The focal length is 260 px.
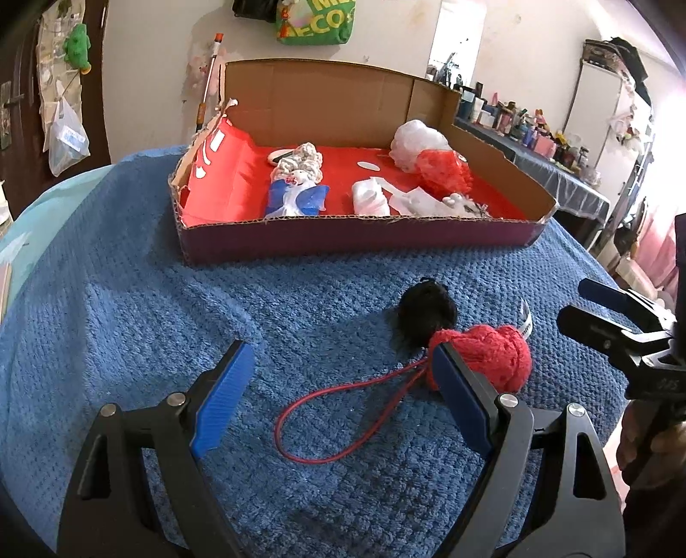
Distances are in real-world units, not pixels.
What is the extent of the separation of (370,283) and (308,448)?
4.47 inches

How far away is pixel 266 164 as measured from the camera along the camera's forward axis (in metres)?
0.29

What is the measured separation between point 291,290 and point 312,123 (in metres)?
0.29

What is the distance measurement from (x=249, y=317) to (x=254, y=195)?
133 millimetres

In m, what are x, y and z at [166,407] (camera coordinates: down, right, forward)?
(0.042, -0.054, 0.062)

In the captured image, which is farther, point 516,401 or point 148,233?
point 148,233

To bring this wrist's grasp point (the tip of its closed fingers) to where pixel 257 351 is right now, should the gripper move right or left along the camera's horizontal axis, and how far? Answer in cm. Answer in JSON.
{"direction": "left", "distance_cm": 4.3}

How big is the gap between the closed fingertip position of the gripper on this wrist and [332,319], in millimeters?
26

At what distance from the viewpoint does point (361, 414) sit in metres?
0.12

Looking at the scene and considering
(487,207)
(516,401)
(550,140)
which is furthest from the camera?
(550,140)

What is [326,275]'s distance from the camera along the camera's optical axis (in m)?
0.18

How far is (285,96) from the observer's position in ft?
0.99

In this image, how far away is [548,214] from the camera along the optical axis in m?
0.21

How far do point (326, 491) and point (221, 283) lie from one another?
0.13 m

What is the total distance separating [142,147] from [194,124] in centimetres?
34.4

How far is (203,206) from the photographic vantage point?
17.4 centimetres

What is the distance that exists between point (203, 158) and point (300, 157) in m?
0.11

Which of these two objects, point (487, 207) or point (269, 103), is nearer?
point (487, 207)

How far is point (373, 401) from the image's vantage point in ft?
0.40

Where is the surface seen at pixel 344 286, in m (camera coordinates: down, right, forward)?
(0.008, 0.003, 0.174)

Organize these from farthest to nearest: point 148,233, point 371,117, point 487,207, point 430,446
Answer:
point 371,117 > point 487,207 > point 148,233 > point 430,446

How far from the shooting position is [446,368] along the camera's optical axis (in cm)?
9.3

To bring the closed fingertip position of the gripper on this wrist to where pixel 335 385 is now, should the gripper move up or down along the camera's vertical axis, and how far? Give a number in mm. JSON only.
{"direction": "down", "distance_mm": 21}

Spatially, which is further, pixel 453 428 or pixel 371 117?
pixel 371 117

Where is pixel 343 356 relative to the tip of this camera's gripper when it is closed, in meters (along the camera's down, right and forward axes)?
(0.009, 0.002, 0.007)

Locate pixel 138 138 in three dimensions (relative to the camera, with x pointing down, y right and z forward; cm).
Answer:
(-71.5, -106.8, 95.5)

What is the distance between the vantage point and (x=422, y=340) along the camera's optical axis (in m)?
0.14
